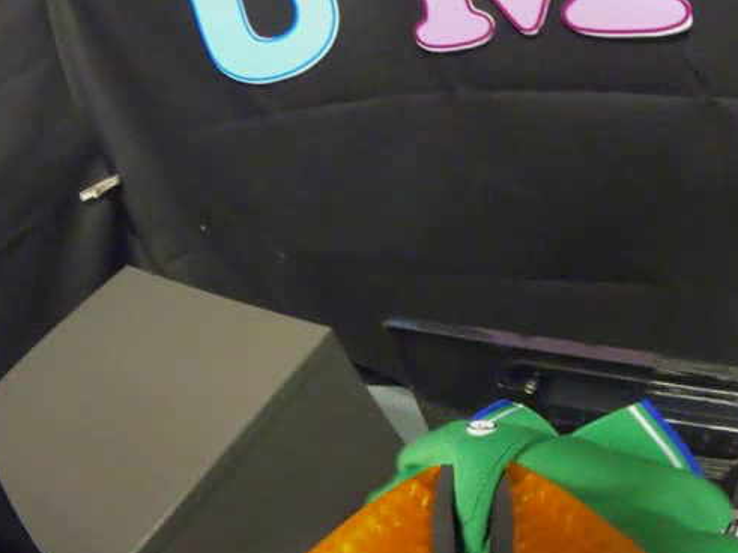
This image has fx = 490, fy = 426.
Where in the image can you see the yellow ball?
No yellow ball visible.
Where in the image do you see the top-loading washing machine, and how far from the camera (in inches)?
Not in view.
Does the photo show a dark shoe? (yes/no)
No.
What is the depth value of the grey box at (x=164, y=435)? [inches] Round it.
12
